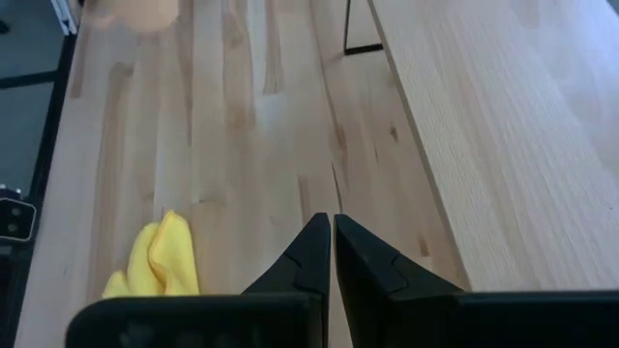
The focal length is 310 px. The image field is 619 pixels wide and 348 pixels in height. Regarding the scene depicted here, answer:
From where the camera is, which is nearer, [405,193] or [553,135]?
[553,135]

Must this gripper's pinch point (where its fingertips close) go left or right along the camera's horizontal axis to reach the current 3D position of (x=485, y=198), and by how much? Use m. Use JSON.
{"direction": "right", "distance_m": 0.108}

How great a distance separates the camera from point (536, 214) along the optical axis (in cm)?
20.4

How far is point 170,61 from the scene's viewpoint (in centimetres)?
46.3

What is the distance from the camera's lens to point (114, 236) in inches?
14.39

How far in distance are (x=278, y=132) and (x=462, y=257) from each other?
27.2 centimetres

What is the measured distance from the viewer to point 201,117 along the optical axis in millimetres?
422

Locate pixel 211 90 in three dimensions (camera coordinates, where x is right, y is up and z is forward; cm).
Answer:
(-13.5, 11.6, 43.8)

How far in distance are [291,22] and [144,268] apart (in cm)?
39.1

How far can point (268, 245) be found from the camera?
1.157 ft

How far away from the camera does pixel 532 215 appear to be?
204 mm

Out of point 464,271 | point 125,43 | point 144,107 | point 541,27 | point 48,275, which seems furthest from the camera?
point 125,43

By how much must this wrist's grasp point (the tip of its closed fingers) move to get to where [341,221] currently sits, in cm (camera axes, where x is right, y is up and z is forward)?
(0.0, 0.3, -1.1)

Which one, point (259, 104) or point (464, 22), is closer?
point (464, 22)

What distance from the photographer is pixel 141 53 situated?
472 millimetres

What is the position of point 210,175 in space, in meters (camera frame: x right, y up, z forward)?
(-0.121, -0.002, 0.389)

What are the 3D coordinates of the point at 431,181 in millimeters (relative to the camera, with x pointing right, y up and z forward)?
(87, -5, 221)

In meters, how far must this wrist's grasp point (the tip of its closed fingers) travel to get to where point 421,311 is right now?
0.061

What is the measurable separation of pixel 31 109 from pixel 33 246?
0.672ft

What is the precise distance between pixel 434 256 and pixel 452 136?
16.2 centimetres

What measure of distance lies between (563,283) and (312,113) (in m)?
0.308

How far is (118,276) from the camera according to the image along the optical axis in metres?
0.310

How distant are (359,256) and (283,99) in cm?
37.3

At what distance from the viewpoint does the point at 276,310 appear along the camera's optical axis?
0.034 m

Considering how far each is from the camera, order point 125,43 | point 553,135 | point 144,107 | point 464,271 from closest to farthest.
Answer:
1. point 464,271
2. point 553,135
3. point 144,107
4. point 125,43

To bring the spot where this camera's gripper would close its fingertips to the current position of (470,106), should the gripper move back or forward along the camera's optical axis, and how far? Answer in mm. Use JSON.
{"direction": "forward", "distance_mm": 128}

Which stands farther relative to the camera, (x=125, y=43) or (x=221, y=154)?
(x=125, y=43)
